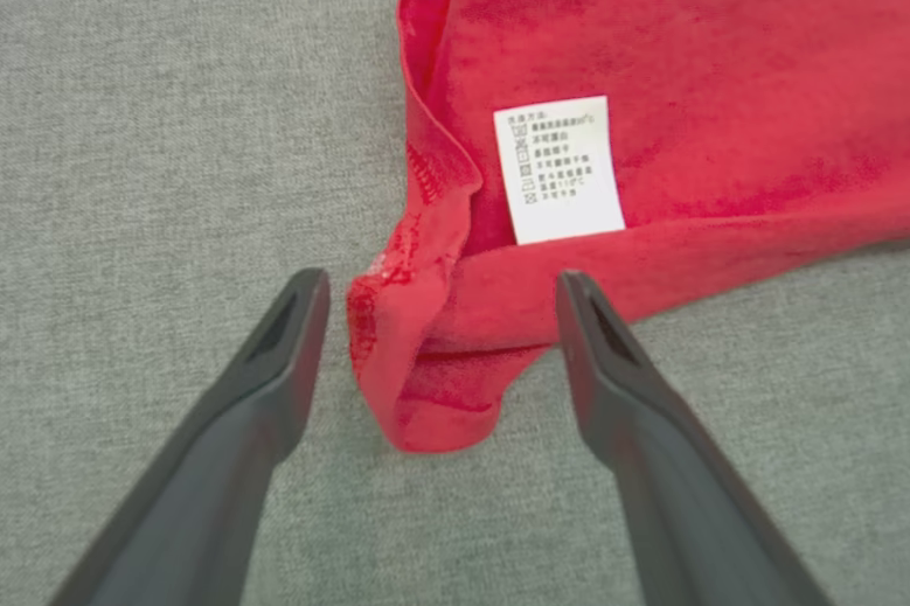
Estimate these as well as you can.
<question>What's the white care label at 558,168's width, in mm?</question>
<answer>26 millimetres.</answer>
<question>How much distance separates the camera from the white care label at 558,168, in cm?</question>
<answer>13.2 centimetres.</answer>
